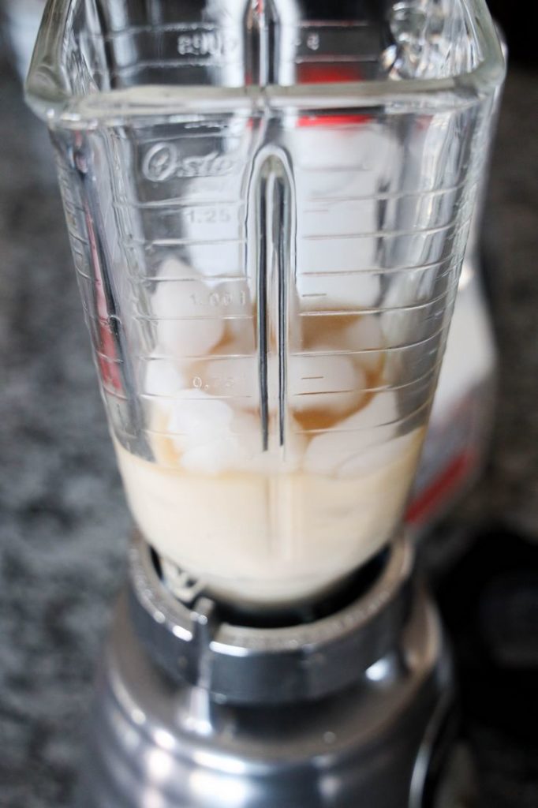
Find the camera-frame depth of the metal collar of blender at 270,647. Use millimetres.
443 millimetres
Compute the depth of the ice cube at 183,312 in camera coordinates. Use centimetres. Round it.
40 centimetres
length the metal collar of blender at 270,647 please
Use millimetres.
91 millimetres
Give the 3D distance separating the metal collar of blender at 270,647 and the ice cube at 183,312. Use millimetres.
124 millimetres
